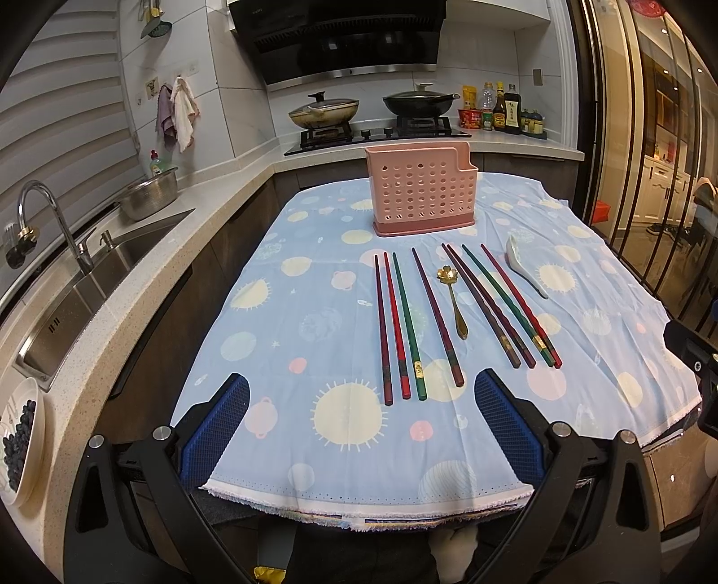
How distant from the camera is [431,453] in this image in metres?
0.186

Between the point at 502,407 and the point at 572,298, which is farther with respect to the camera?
the point at 572,298

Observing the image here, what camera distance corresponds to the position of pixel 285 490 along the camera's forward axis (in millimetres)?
172

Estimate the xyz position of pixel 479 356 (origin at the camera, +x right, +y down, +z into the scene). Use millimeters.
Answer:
(119, 64, 253)

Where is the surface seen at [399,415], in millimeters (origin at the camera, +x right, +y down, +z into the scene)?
(34, 106, 218)

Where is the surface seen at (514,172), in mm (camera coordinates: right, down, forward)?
(618, -478, 907)

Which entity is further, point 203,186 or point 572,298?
point 203,186

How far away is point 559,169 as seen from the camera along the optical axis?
0.869 m

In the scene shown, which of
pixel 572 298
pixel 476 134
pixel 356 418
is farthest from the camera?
pixel 476 134

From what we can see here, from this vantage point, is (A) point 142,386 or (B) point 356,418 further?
(A) point 142,386

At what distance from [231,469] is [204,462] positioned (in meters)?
0.170

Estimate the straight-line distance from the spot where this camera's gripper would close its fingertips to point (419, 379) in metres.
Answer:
0.130

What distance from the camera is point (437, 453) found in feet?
0.608

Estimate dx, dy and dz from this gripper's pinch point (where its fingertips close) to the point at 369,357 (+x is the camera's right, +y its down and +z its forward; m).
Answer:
(0.010, 0.031, 0.141)

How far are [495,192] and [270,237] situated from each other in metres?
0.520

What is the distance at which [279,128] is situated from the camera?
4.273ft

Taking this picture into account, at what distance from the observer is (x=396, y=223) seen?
44.8 centimetres

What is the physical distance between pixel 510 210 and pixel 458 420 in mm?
463

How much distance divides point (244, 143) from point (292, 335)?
100.1cm

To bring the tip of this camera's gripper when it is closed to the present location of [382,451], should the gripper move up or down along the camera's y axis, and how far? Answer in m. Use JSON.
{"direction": "down", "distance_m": 0.092}

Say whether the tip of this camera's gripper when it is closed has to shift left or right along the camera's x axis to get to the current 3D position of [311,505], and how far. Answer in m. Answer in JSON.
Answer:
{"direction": "left", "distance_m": 0.036}

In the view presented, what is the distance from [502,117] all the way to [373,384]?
4.690 ft

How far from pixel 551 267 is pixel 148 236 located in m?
0.936

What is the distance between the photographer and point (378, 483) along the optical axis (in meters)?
0.173

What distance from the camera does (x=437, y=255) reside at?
0.398m

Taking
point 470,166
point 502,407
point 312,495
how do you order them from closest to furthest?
point 502,407 → point 312,495 → point 470,166

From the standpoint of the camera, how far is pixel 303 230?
0.514 meters
